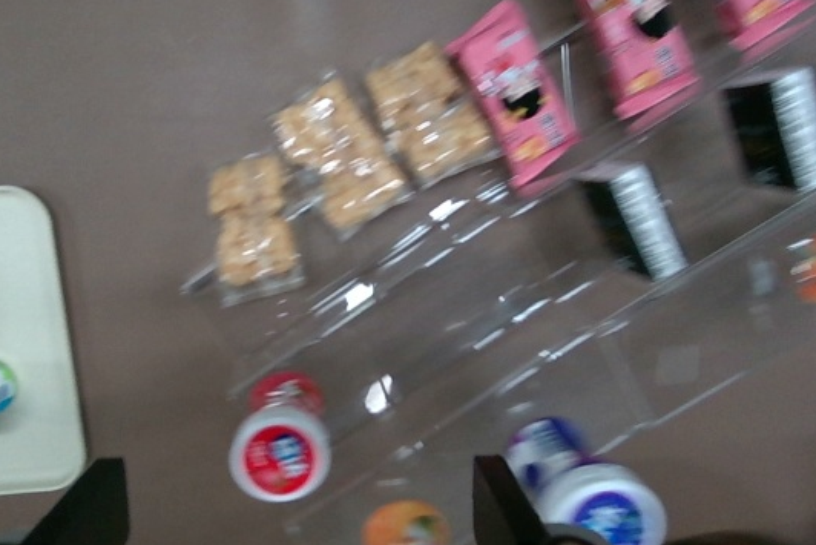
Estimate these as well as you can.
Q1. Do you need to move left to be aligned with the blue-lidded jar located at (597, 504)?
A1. no

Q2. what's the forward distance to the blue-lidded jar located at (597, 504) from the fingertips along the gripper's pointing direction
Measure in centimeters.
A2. 12.9 cm

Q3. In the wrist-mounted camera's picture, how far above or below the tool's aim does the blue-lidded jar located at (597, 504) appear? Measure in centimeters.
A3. down: 8.7 cm

